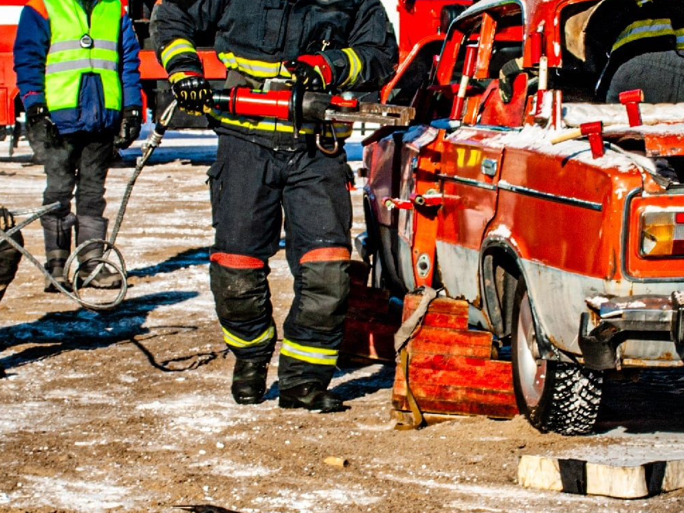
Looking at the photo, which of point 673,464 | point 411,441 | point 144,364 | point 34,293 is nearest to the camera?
point 673,464

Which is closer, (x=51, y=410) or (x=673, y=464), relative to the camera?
(x=673, y=464)

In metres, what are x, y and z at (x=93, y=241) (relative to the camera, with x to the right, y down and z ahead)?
(-1.31, -0.08, 8.54)

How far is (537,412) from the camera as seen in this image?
19.1 feet

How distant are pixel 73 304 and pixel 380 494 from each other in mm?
4336

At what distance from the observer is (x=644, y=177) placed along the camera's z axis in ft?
16.4

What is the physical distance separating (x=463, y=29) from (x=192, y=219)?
6.25 meters

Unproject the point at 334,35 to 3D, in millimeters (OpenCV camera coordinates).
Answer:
(-31, -921, 6687)

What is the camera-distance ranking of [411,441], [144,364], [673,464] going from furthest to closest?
[144,364]
[411,441]
[673,464]

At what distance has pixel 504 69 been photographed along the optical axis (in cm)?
632

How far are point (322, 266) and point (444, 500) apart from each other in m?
1.64

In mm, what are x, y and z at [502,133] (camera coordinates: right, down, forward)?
(621, -474, 6182)

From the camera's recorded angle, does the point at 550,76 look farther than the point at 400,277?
No

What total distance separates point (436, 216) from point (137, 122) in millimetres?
4153

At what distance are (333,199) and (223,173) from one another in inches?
18.2

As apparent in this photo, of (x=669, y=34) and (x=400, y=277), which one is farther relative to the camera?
(x=400, y=277)

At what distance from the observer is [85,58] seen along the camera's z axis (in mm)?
9018

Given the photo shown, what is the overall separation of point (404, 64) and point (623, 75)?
188 cm

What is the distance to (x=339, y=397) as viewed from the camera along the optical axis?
6579mm

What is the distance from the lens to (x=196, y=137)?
24.2 m

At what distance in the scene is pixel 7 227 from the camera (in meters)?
6.80

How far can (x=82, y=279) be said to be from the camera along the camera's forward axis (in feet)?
29.0

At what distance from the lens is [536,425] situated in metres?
5.88
